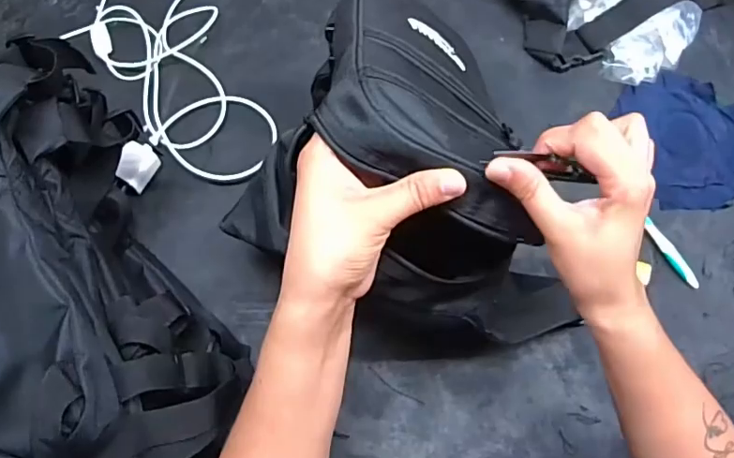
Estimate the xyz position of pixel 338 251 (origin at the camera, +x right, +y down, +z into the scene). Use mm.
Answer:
(-15, 12, 299)

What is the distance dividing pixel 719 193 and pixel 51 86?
2.160 feet

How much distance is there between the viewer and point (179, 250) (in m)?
0.554

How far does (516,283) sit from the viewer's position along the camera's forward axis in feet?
1.735

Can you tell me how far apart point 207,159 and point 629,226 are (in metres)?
0.438

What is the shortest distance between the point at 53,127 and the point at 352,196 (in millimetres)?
264

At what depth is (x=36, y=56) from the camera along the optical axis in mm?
444

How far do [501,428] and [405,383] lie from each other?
0.093 m

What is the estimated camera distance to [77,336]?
0.321m

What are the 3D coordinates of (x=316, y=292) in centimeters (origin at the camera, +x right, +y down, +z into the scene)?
(-2.7, 3.4, 30.5)

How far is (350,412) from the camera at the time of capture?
489 mm

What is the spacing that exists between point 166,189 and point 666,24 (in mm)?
608

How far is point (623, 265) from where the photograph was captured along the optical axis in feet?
0.983

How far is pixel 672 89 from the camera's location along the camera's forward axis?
1.921ft

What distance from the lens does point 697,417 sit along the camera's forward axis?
12.80 inches

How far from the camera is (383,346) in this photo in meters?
0.507

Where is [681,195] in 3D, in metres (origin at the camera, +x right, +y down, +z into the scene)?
(0.327, -0.022, 0.543)

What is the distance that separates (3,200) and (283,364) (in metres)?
0.217
